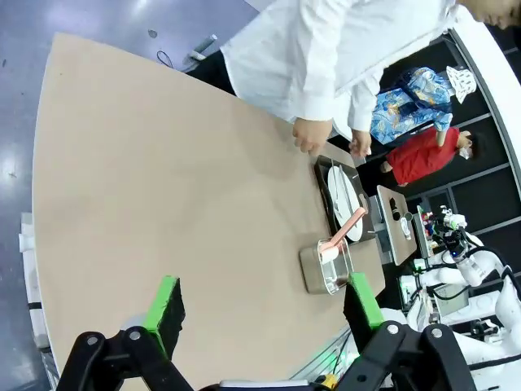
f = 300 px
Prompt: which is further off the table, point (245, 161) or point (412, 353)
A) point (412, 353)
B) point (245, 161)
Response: A

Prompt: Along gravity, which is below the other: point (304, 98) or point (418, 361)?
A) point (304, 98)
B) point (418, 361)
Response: A

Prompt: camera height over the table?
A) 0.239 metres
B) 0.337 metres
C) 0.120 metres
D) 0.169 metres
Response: B

